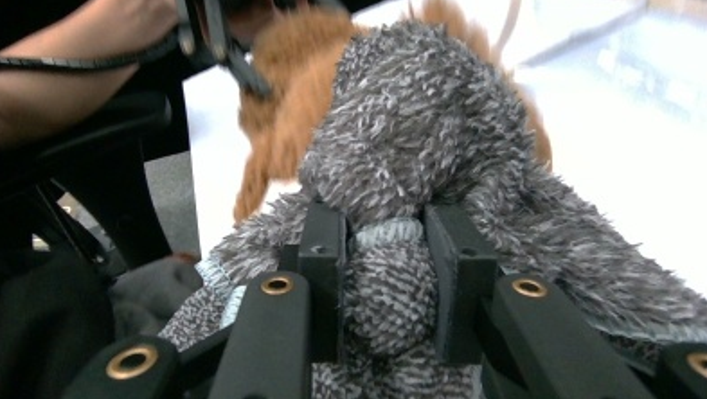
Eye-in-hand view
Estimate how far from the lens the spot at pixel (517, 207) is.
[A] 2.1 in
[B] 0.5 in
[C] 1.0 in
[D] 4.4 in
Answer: [D]
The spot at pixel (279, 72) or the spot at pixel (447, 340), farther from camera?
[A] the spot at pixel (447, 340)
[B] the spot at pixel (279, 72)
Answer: [B]
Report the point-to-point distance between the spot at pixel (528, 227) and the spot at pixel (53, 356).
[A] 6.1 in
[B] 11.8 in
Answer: [B]
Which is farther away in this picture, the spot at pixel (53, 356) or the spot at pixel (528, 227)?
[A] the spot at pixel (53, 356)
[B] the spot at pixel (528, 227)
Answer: [A]
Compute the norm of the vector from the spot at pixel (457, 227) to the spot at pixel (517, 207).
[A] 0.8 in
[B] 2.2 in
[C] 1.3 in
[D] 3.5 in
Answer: [C]
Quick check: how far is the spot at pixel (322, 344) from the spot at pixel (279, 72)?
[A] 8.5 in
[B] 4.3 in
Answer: [A]
